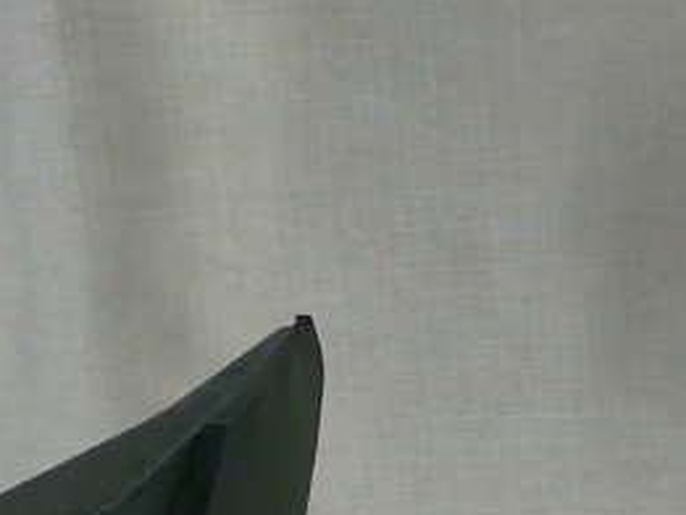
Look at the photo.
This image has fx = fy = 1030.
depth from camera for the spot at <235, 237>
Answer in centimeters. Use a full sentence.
The spot at <235, 237> lies at roughly 25.1 centimeters from the camera.
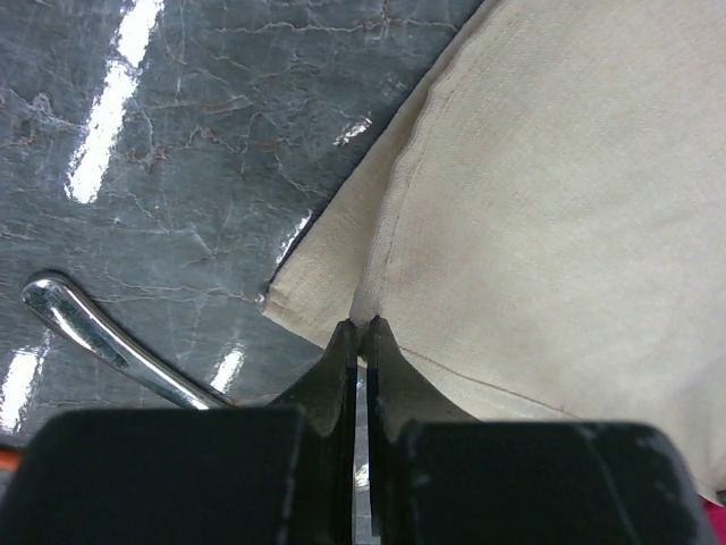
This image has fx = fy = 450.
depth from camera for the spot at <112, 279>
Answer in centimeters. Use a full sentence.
The spot at <112, 279> lies at roughly 17.2 centimeters from the camera.
